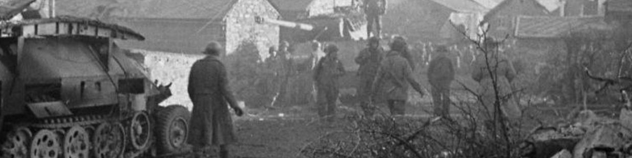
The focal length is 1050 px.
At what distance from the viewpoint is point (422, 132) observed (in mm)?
9057

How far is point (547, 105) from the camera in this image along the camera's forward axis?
2144cm

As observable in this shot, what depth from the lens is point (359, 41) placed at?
33.4 metres

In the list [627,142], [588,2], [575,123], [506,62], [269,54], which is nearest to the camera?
[627,142]

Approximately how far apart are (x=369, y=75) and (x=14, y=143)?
9.35 m

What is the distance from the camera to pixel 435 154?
8.96 metres

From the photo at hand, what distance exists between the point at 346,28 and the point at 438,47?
17.3 m

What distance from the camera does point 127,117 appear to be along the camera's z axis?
45.3 ft

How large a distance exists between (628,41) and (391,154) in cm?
1522

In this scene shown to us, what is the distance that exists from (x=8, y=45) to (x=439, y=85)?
887 centimetres

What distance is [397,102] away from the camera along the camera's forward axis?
18.3 m

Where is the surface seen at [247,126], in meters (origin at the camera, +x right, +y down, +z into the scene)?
(-1.26, 0.87, 19.34)

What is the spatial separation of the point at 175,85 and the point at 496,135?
1445 centimetres

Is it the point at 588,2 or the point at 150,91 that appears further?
the point at 588,2

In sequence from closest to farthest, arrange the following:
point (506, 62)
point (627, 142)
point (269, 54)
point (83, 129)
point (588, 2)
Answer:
1. point (627, 142)
2. point (83, 129)
3. point (506, 62)
4. point (269, 54)
5. point (588, 2)

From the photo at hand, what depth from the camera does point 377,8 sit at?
35315mm

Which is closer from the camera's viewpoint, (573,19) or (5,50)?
(5,50)

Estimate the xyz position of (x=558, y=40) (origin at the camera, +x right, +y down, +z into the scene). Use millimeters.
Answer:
(7179, -1160, 31502)

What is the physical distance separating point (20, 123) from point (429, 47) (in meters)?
28.3

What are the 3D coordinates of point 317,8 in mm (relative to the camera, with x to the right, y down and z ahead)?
(79, -3217, 47762)

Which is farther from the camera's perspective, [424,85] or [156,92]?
[424,85]

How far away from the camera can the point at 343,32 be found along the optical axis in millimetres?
36298

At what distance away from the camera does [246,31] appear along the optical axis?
32.3 m
